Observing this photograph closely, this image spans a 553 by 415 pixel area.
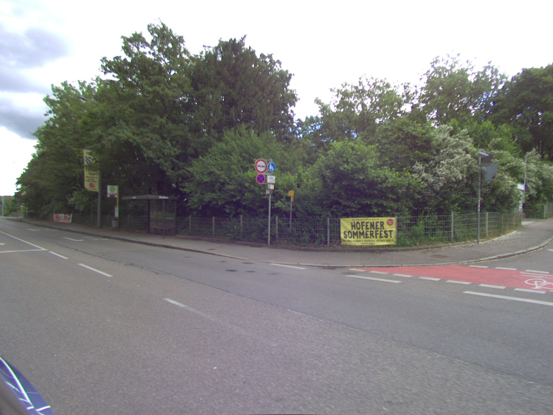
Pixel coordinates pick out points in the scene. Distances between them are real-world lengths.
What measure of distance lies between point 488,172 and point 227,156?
12.3 meters

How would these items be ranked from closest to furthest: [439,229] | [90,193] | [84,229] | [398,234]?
[398,234] < [439,229] < [84,229] < [90,193]

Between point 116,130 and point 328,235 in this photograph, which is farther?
point 116,130

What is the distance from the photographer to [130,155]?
101 ft

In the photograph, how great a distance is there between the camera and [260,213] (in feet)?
51.4

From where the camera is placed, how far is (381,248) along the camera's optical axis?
12241mm

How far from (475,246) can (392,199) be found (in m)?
3.43

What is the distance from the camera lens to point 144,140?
69.7 ft

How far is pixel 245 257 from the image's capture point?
12.2m

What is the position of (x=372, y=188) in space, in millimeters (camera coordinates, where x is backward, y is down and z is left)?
(-13335, -733, -3771)

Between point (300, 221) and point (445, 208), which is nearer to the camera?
point (445, 208)

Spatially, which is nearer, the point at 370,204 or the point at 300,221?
the point at 370,204

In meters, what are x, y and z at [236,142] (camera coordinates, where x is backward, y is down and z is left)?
(-19.16, -3.50, 2.17)

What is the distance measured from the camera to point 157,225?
23.8 meters

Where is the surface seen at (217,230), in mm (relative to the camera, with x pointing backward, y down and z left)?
(-18102, 1154, 3049)

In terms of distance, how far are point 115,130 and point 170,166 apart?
4.55 meters

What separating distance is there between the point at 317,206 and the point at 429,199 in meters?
4.41

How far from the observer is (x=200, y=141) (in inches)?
814

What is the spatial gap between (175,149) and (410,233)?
543 inches

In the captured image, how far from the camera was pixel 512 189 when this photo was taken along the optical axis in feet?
50.8

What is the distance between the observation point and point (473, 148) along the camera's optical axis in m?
13.8

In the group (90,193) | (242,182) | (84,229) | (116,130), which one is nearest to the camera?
(242,182)

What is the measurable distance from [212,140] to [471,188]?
13.3 m
